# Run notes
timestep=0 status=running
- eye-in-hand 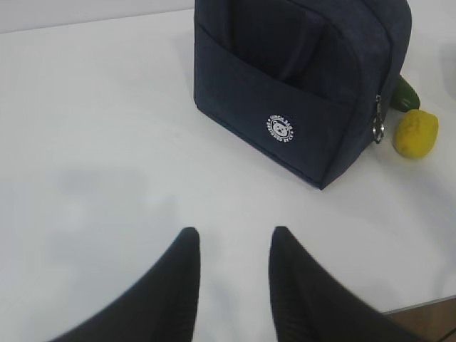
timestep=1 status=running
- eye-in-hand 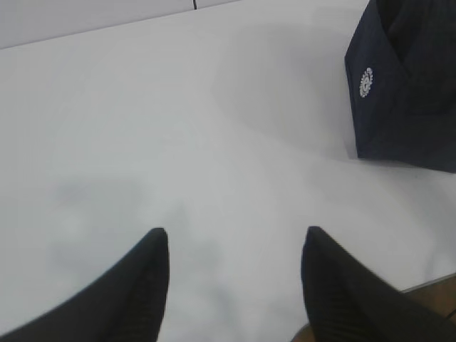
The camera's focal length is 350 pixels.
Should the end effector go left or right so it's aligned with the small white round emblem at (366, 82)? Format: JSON {"value": "right"}
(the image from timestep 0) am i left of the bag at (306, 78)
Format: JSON {"value": true}
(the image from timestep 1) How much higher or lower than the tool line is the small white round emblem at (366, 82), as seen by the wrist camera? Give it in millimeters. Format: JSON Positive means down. {"down_mm": -6}
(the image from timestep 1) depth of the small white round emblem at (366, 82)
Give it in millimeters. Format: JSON {"value_mm": 432}
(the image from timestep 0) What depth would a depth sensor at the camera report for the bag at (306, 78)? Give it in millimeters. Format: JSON {"value_mm": 323}
